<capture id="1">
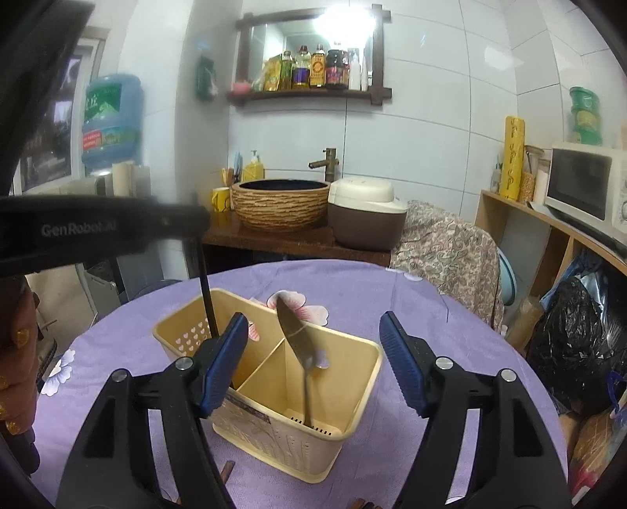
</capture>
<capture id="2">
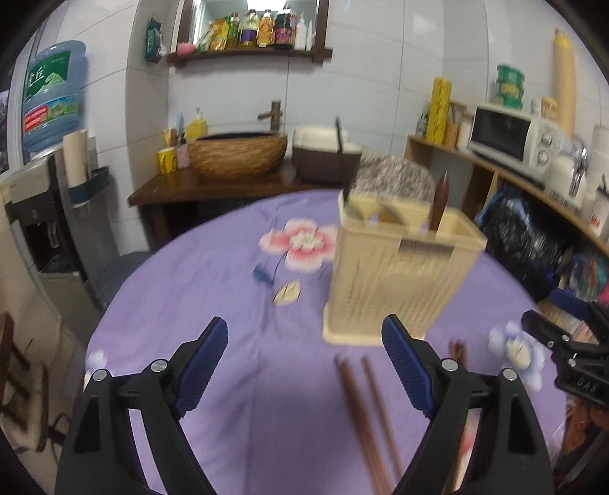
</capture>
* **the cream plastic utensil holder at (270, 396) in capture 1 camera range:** 0.168 meters
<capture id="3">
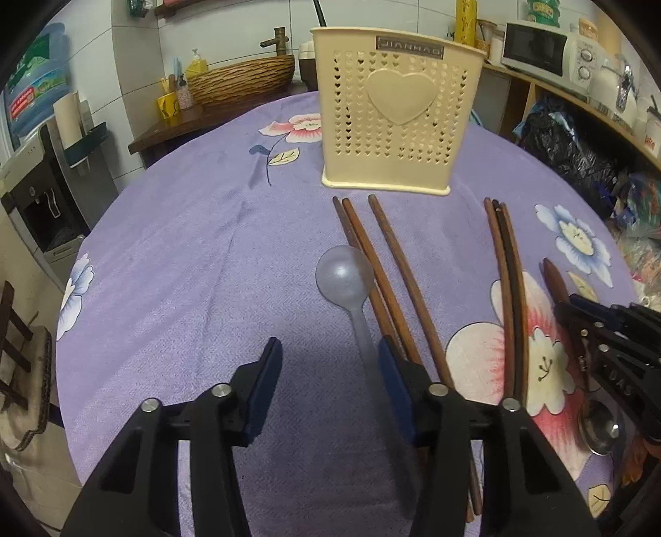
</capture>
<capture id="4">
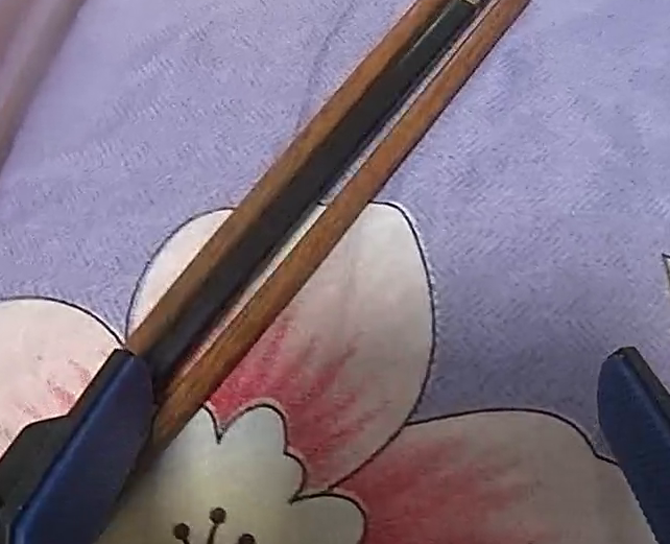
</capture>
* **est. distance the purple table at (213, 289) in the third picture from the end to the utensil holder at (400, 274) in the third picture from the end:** 0.244 meters
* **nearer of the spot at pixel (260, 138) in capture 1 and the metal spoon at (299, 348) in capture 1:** The metal spoon at (299, 348) in capture 1
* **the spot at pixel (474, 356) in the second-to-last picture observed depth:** 0.127 meters
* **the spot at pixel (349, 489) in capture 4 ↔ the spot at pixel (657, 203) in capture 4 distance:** 0.101 meters
